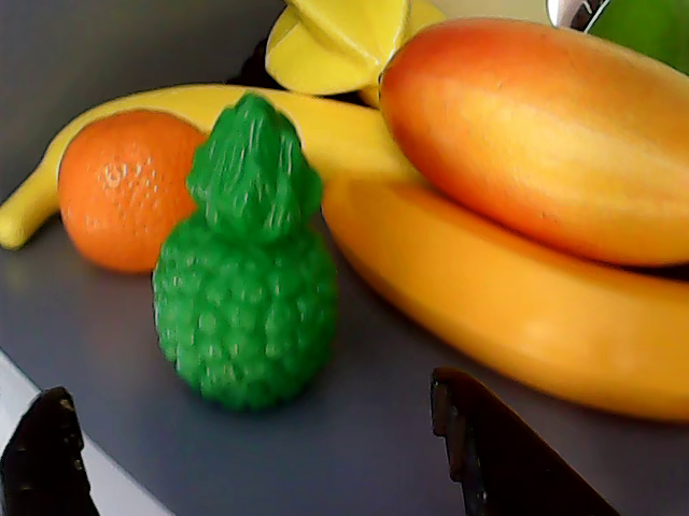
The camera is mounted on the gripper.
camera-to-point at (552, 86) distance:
15.6 cm
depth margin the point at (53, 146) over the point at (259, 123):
12.2 cm
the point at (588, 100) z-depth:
15.3 cm
